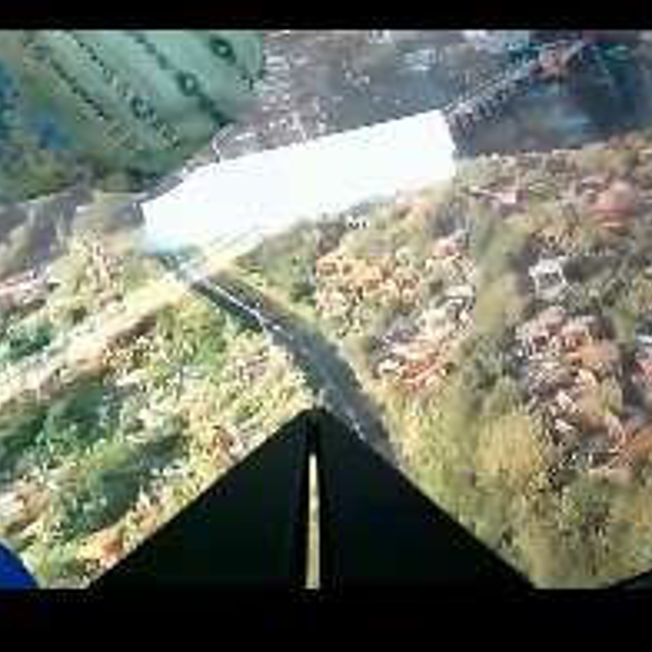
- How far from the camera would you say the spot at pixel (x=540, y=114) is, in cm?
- Around 57.7 centimeters.
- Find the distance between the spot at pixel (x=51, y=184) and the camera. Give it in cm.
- Close to 49.3 centimeters.
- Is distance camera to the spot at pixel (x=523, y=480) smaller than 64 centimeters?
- Yes.
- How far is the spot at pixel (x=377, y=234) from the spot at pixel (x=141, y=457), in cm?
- Just about 21.0 centimeters.
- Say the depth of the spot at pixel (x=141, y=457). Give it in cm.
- The depth is 47.8 centimeters.
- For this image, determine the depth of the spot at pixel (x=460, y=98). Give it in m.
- The depth is 0.570 meters.
